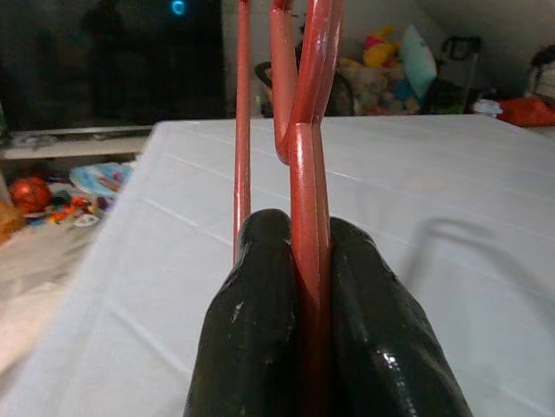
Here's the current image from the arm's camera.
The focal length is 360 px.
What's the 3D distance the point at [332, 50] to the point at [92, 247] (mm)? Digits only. 327
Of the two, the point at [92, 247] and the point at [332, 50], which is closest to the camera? point at [332, 50]
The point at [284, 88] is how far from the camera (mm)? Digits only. 110
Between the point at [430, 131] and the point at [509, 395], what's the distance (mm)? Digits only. 740
